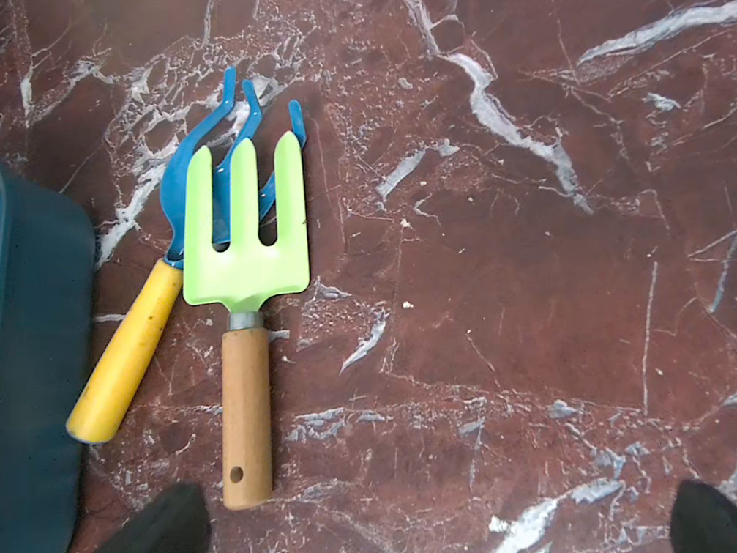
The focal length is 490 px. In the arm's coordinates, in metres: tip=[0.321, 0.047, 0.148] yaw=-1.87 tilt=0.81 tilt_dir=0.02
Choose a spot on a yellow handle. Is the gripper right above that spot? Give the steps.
Yellow handle: at (119, 372)
Spot straight below the gripper: (535, 440)
Gap right in the picture ~ -0.227 m
Gap up in the picture ~ 0.026 m
Picture right, in the arm's axes = (cos(yaw), sin(yaw)) = (cos(-1.87), sin(-1.87)) = (-0.295, -0.956)
Picture up, in the arm's axes = (-sin(yaw), cos(yaw)) = (0.956, -0.295)
Move = gap right * picture right + gap up * picture up = -0.227 * (-0.295, -0.956) + 0.026 * (0.956, -0.295) = (0.092, 0.209) m
New position = tip + move = (0.321, 0.047) + (0.092, 0.209) = (0.413, 0.256) m
Length of the move = sqrt(0.092**2 + 0.209**2) = 0.228 m
Lined up (within 0.02 m)? 0.228 >= 0.02, so no
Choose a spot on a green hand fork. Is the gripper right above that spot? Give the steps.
Green hand fork: at (255, 272)
Spot straight below the gripper: (535, 440)
Gap right in the picture ~ -0.147 m
Gap up in the picture ~ 0.077 m
Picture right, in the arm's axes = (cos(yaw), sin(yaw)) = (cos(-1.87), sin(-1.87)) = (-0.295, -0.956)
Picture up, in the arm's axes = (-sin(yaw), cos(yaw)) = (0.956, -0.295)
Move = gap right * picture right + gap up * picture up = -0.147 * (-0.295, -0.956) + 0.077 * (0.956, -0.295) = (0.117, 0.118) m
New position = tip + move = (0.321, 0.047) + (0.117, 0.118) = (0.438, 0.165) m
Length of the move = sqrt(0.117**2 + 0.118**2) = 0.166 m
Lined up (within 0.02 m)? 0.166 >= 0.02, so no
